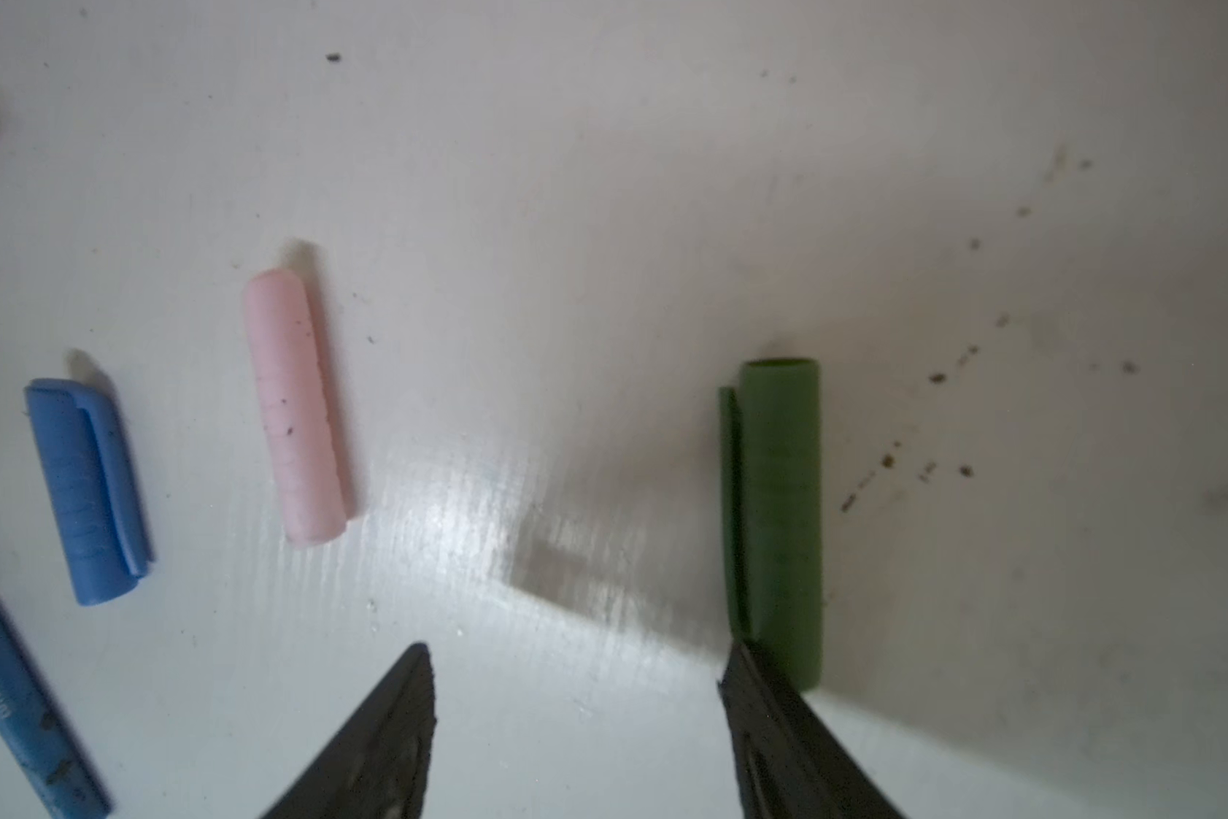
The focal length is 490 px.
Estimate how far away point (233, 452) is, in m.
0.124
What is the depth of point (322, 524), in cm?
11.0
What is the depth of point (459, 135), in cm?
9.7
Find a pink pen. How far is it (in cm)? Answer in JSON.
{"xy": [273, 296], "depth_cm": 10.2}
